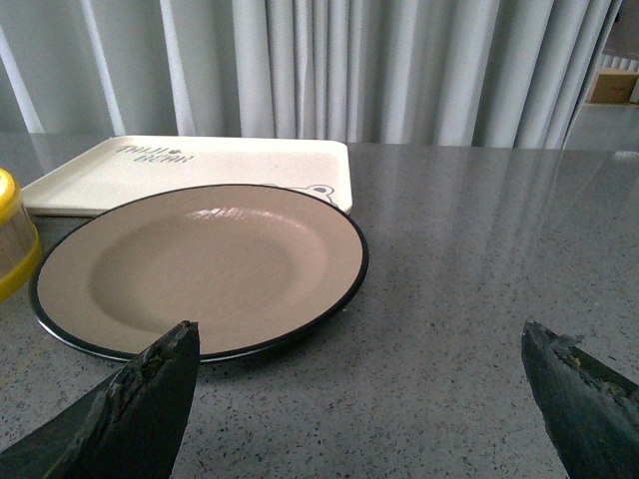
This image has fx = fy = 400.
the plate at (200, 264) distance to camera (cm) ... 32.3
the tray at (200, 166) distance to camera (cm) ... 57.3
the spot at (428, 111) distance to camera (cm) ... 70.2
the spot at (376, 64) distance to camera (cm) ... 65.2
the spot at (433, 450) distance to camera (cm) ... 20.7
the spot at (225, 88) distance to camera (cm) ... 68.7
